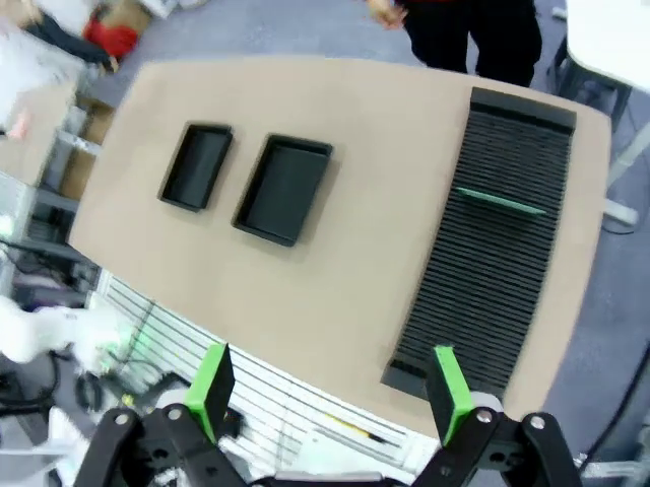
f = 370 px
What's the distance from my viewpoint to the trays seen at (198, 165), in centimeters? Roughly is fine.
74
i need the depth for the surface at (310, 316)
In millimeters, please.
595
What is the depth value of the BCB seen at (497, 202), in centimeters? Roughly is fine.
49
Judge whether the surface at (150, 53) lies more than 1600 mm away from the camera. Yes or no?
Yes
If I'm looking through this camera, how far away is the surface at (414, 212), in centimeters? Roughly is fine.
56
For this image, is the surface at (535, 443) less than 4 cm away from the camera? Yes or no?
No
